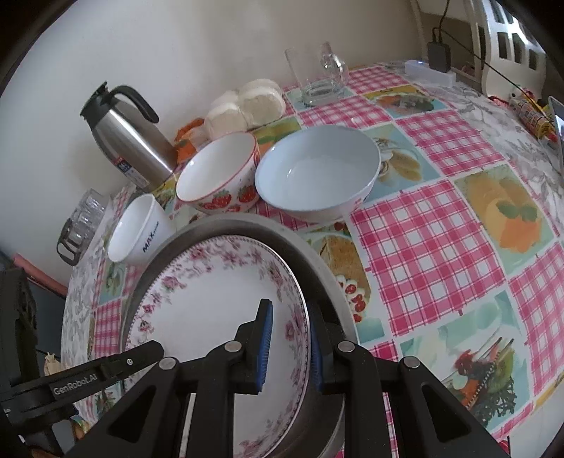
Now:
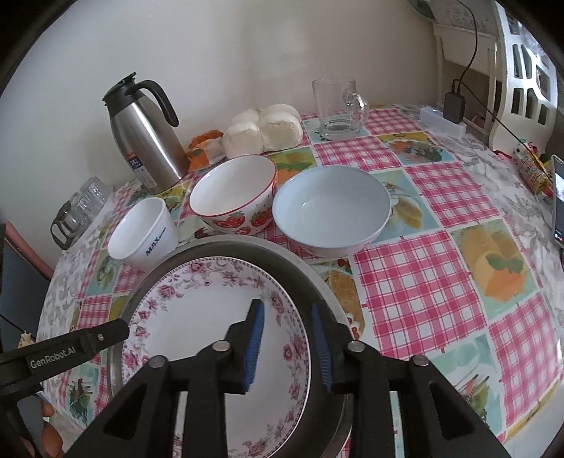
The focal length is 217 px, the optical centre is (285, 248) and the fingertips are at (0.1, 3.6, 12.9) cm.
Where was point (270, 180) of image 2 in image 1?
[251, 153]
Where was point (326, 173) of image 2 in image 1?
[308, 135]
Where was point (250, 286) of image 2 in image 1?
[249, 263]
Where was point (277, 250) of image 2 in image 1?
[268, 224]
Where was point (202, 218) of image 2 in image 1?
[190, 204]
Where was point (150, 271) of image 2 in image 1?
[147, 264]
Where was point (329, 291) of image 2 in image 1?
[326, 268]
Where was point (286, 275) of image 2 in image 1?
[282, 247]
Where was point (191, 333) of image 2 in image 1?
[197, 321]
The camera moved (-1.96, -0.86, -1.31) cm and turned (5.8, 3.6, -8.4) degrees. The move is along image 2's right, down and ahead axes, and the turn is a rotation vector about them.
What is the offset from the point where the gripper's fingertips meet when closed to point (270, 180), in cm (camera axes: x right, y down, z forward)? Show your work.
Match in image 1: (251, 153)
Lens distortion: too large to triangulate
Depth ≈ 22.7 cm
Right of the camera ≈ -1.6 cm
Down from the camera ≈ -7.4 cm
From the fingertips = (right, down, depth) − fingertips = (-1.6, -7.4, 22.7) − (0.1, 3.6, 12.9) = (-1.7, -11.0, 9.8) cm
Would the fingertips close on that exact spot? no
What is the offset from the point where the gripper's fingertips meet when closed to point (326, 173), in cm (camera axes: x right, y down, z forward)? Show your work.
Match in image 1: (308, 135)
Lens distortion: too large to triangulate
Depth ≈ 23.1 cm
Right of the camera ≈ 4.6 cm
Down from the camera ≈ -8.4 cm
From the fingertips = (right, down, depth) − fingertips = (4.6, -8.4, 23.1) − (0.1, 3.6, 12.9) = (4.5, -12.0, 10.2) cm
Would the fingertips close on that exact spot? no
